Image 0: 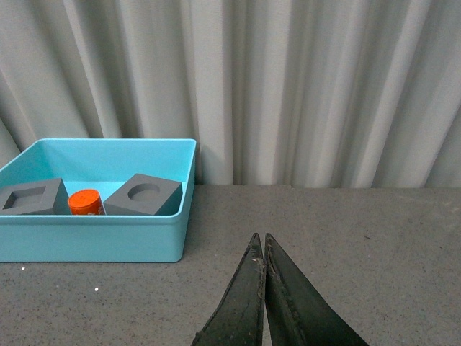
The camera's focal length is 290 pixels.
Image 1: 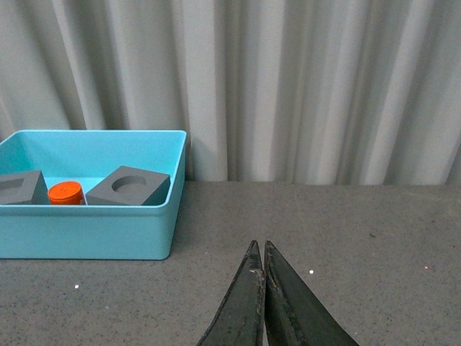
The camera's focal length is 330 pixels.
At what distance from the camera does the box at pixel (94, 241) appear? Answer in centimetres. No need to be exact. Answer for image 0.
41 cm
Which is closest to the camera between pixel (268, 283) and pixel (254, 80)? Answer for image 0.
pixel (268, 283)
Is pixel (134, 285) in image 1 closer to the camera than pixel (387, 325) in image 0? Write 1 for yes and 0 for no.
0
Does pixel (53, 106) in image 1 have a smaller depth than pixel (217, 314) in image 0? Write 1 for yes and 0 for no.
0
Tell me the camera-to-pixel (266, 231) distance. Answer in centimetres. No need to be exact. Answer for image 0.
50 cm
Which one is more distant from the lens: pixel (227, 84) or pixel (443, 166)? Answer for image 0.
pixel (443, 166)
